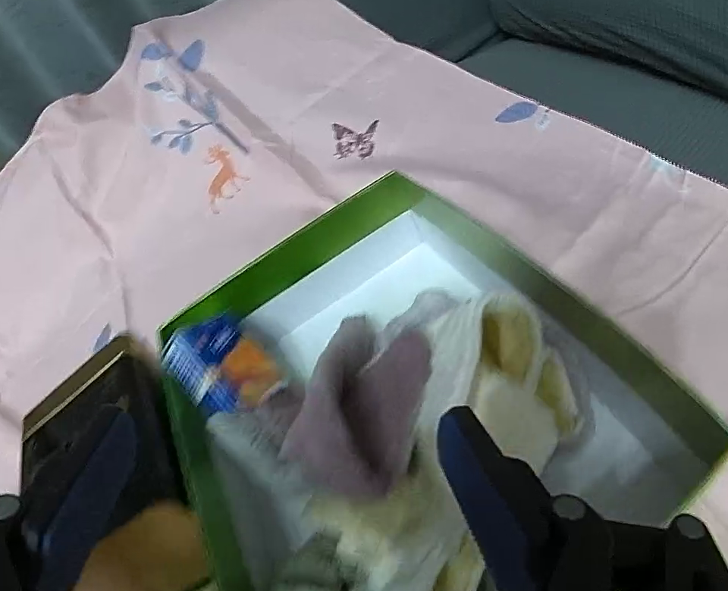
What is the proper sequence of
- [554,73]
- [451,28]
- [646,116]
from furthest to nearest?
[451,28] → [554,73] → [646,116]

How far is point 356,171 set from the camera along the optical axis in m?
0.461

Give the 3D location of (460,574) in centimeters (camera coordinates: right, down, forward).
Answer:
(3.9, 10.0, 14.5)

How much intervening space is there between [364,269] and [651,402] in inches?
8.95

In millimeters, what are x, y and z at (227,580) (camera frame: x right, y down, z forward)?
(-54, 123, 167)

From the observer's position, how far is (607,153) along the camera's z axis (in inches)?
14.26

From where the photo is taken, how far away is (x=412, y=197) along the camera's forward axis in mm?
320

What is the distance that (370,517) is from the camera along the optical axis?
6.62 inches

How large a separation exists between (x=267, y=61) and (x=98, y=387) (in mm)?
436

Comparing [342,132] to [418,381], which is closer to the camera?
[418,381]

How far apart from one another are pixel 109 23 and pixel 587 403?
1069 millimetres

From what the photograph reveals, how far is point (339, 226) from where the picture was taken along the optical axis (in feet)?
1.059

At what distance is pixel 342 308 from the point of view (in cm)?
34.9

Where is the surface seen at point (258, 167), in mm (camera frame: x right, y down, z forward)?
(-115, -142, 497)

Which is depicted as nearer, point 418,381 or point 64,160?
point 418,381

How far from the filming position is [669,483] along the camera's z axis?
0.183 meters

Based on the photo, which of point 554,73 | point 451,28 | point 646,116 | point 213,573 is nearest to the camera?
point 213,573

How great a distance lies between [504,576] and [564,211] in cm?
32.1

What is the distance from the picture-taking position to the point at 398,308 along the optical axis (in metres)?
0.330

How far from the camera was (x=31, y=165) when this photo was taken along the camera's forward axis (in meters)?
0.518

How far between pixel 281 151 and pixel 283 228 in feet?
0.318

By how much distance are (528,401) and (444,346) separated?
0.041m

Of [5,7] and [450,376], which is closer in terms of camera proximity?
[450,376]
